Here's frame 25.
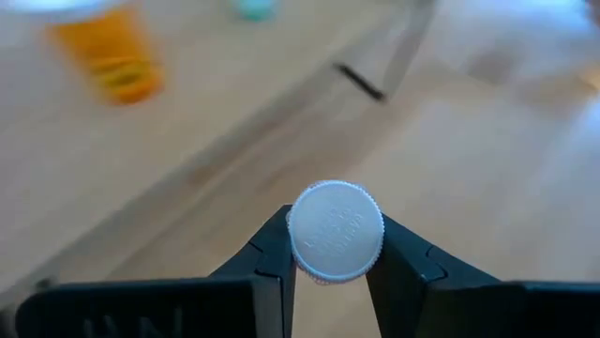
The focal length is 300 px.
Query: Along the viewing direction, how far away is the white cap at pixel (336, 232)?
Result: 8.7 cm
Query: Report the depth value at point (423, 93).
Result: 38.7 cm
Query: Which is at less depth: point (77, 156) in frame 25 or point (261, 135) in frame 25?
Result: point (77, 156) in frame 25
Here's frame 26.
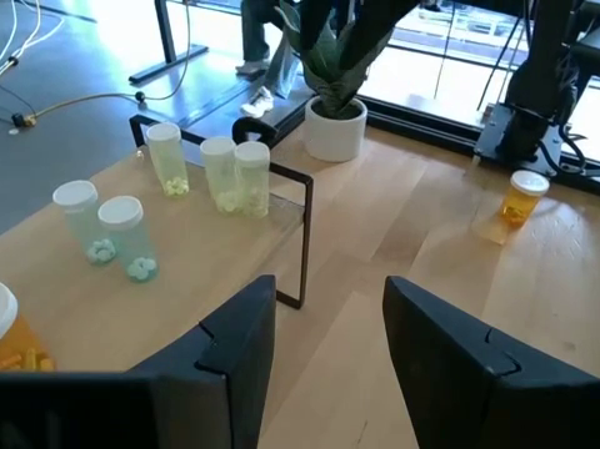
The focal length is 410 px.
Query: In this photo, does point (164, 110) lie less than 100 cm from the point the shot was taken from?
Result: no
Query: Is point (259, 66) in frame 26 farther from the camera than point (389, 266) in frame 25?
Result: yes
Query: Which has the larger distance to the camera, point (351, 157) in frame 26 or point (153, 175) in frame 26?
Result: point (351, 157) in frame 26
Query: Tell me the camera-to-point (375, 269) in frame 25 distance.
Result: 8.6 cm
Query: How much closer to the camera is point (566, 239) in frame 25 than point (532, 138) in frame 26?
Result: 32.5 cm
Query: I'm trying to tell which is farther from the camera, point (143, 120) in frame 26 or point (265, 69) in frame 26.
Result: point (265, 69) in frame 26
